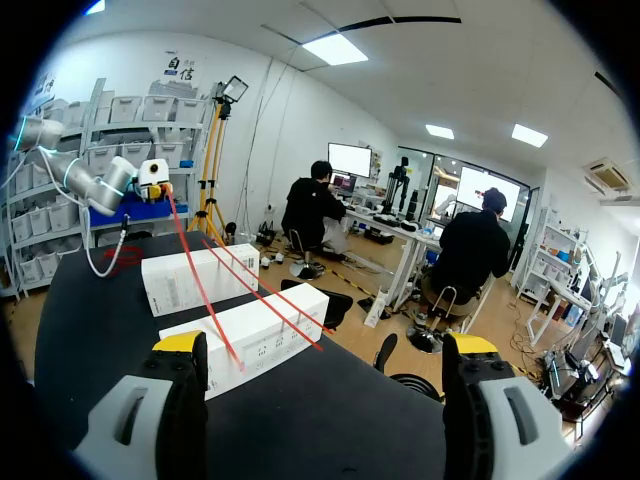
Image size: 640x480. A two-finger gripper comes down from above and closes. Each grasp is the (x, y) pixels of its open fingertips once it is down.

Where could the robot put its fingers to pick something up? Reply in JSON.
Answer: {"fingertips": [[199, 327], [233, 320]]}

